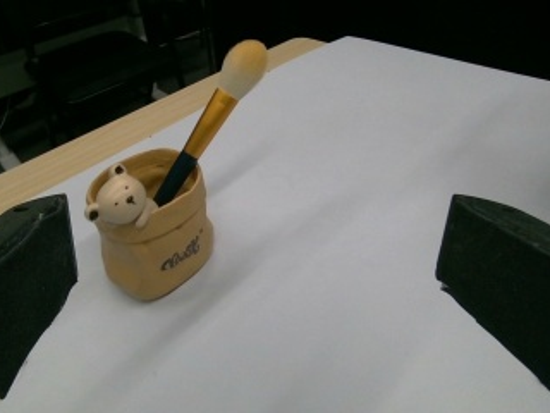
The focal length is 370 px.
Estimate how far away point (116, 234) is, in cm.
22.5
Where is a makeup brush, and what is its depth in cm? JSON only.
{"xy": [246, 59], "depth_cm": 22.6}
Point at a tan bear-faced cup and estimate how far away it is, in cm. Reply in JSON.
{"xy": [155, 238], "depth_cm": 23.3}
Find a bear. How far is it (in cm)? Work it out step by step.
Location: (122, 205)
Endpoints: (99, 188), (148, 217)
Size in the image = sqrt((148 - 99)**2 + (217 - 188)**2) = 57 px
Real size ~ 3.2 cm
Depth = focal length * real size / size in the image = 370 * 3.2 / 57 = 20.8 cm
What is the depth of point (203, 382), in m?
0.223
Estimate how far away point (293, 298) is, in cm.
26.1
